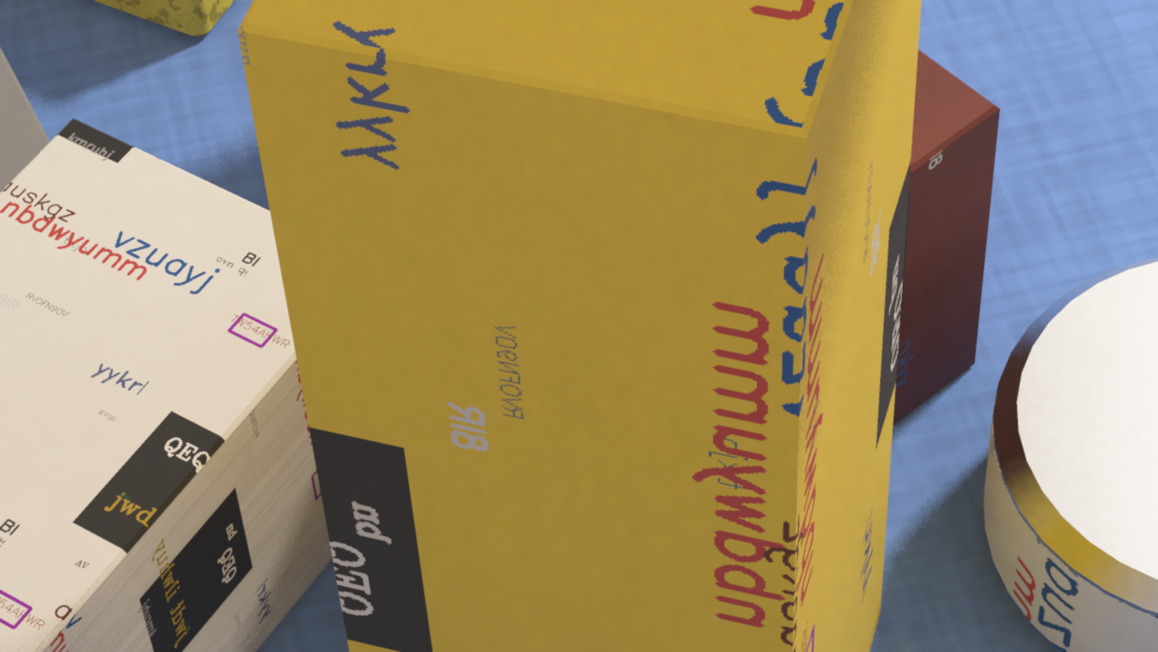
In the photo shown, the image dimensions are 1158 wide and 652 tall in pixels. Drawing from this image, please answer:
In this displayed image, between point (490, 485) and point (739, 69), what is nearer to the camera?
point (739, 69)

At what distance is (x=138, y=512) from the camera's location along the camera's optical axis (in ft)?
1.653

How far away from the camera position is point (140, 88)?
65.3cm

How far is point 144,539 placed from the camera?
0.503m

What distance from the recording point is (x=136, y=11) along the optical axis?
2.175ft

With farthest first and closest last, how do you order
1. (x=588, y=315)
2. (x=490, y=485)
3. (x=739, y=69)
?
(x=490, y=485) > (x=588, y=315) > (x=739, y=69)

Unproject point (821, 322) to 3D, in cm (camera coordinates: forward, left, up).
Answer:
(40.1, -3.2, 0.0)

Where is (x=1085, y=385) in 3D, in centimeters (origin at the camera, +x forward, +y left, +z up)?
(54.7, -9.2, -1.1)

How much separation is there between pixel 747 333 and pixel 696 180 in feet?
0.093

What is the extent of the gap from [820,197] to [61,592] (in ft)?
0.573

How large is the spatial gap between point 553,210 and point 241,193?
26.1cm

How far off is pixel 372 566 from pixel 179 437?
0.227ft

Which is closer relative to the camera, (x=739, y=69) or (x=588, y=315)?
(x=739, y=69)

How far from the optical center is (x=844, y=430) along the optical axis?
0.450 meters

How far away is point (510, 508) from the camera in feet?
1.426

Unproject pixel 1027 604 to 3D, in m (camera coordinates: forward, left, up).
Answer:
(0.549, -0.082, -0.051)

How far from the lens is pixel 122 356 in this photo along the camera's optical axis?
1.724 feet

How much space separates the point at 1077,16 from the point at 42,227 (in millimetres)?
238

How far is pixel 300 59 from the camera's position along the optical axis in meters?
0.372

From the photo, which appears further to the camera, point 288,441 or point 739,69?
point 288,441

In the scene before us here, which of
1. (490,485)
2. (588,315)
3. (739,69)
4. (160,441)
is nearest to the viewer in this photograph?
(739,69)

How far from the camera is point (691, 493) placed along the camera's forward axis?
419mm
